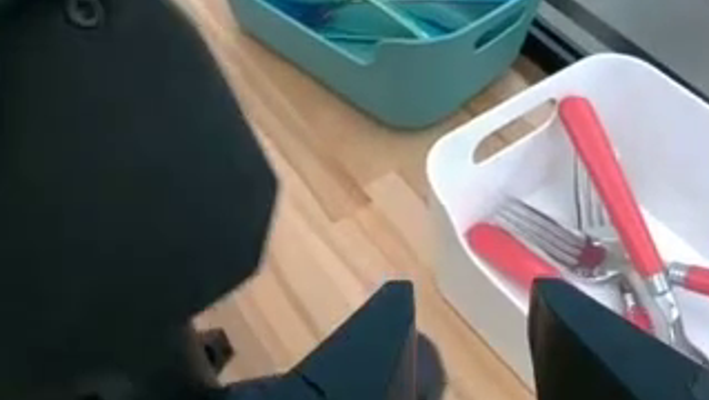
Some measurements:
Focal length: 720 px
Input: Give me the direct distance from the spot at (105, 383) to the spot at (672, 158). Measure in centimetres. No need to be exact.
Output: That's roughly 31 centimetres.
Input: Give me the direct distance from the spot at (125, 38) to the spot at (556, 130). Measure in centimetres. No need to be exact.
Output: That's roughly 28 centimetres.
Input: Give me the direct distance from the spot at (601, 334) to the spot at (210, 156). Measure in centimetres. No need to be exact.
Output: That's roughly 7 centimetres.
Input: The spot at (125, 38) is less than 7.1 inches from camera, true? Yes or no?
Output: yes
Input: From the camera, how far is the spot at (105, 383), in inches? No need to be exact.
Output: Somewhere near 5 inches.
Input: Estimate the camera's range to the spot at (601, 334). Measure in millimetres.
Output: 83 millimetres from the camera.
